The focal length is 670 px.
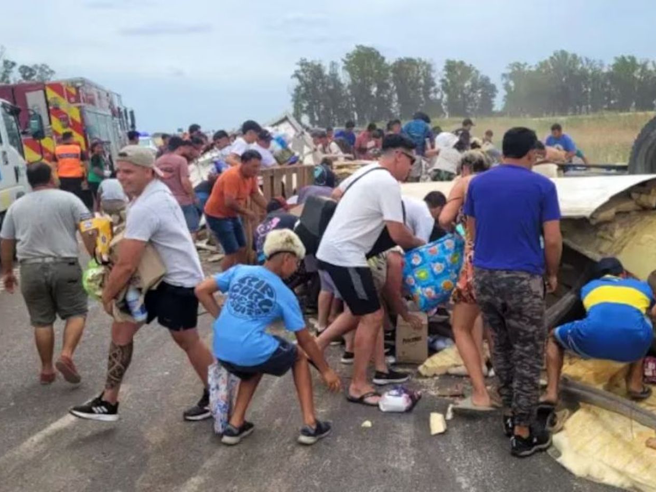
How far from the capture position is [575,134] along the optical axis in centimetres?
2799

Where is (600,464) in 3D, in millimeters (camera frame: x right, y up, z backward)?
(1431, -1149, -3479)

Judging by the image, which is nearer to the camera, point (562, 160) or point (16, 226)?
point (16, 226)

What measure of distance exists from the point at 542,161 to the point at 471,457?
5836 mm

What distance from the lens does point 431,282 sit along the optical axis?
463 centimetres

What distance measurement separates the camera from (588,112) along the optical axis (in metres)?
48.5

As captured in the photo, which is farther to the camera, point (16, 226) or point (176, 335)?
point (16, 226)

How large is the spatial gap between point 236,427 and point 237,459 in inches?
9.0

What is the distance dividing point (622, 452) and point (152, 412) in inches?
114

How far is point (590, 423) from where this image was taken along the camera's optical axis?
3.84m

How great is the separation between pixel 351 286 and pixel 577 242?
2.00 m

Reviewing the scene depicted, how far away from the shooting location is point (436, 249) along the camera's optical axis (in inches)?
181

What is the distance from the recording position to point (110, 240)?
164 inches

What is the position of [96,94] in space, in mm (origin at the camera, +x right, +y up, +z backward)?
(-6718, 4399, -19718)

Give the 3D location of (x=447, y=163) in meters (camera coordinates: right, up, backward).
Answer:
(1.76, 1.22, -9.83)

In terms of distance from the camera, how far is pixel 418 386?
15.7 ft

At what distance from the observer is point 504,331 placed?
12.7 ft

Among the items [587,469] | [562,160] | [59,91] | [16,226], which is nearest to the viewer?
[587,469]

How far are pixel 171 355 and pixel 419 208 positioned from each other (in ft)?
7.89

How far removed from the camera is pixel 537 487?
338cm

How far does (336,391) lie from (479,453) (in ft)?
3.00

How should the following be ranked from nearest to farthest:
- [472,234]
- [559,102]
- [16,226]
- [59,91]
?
[472,234] → [16,226] → [59,91] → [559,102]

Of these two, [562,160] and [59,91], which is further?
[59,91]
